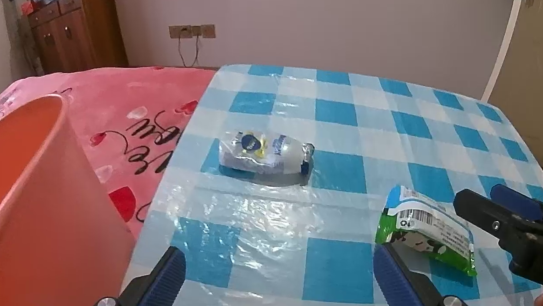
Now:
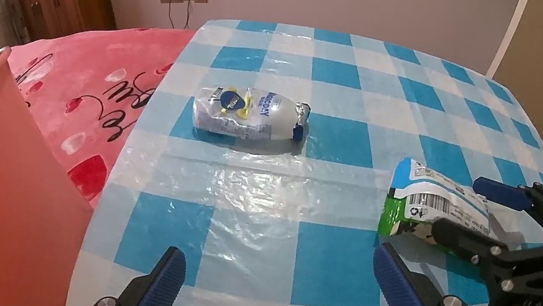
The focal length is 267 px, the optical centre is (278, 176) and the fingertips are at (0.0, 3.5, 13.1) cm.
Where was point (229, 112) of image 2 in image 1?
[249, 152]
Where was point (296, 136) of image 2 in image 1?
[303, 171]
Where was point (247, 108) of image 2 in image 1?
[263, 148]
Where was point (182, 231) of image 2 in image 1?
[215, 247]
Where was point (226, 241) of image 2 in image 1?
[251, 253]
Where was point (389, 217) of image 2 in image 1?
[383, 231]
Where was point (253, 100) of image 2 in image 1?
[268, 142]
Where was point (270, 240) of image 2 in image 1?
[285, 251]
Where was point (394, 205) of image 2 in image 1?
[387, 221]
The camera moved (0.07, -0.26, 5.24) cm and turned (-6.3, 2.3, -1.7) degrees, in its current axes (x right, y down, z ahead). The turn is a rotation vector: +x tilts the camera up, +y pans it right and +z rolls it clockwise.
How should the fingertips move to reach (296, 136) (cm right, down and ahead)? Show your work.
Match in image 1: (303, 171)
Lens distortion: small
Without the rotation = (303, 171) rotated by (6.3, -2.3, 1.7) degrees = (293, 142)
Disparity in y = 142 - 136 = 6 px, too small to triangulate
Estimated depth ~ 20.7 cm
Right of the camera = (x - centre x) * depth / focal length = (296 - 278) * 20.7 / 267 = 1.4 cm
Down from the camera = (y - centre y) * depth / focal length = (136 - 176) * 20.7 / 267 = -3.1 cm
Offset = (right, down, depth) - fingertips = (1.4, -3.1, 20.7) - (0.0, 3.5, 13.1) = (1.4, -6.6, 7.6) cm
Between the fingers? no
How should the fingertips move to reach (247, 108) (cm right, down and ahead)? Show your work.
Match in image 1: (263, 148)
Lens distortion: small
Without the rotation = (263, 148) rotated by (6.3, -2.3, 1.7) degrees = (253, 117)
Disparity in y = 117 - 108 = 9 px, too small to triangulate
Estimated depth ~ 21.1 cm
Right of the camera ~ -2.5 cm
Down from the camera ~ -5.6 cm
Offset = (right, down, depth) - fingertips = (-2.5, -5.6, 21.1) - (0.0, 3.5, 13.1) = (-2.5, -9.1, 8.0) cm
Between the fingers? no
